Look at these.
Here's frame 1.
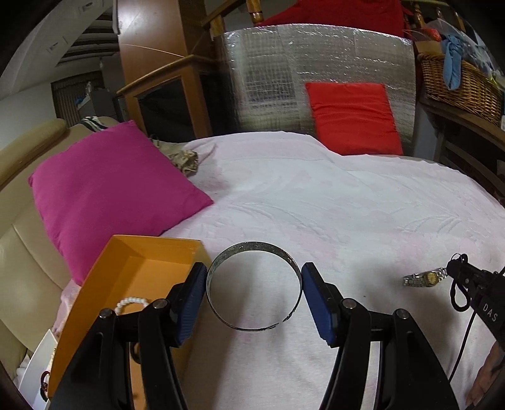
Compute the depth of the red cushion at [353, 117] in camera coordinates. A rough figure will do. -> 640 millimetres
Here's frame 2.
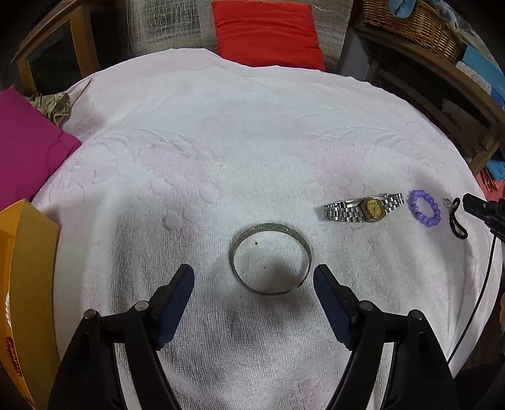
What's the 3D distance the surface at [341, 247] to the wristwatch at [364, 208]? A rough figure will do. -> 47 millimetres
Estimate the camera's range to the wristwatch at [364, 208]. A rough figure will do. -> 160 millimetres
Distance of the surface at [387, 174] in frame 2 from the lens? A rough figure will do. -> 189 millimetres
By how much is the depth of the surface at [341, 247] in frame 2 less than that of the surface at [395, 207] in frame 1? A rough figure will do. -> 168 millimetres
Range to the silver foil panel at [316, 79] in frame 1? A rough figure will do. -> 702 millimetres
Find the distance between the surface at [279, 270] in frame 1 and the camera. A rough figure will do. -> 268 millimetres
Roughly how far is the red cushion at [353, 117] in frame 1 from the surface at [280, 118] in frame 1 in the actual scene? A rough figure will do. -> 372 millimetres
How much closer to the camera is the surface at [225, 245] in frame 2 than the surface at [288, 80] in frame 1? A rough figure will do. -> 592 millimetres
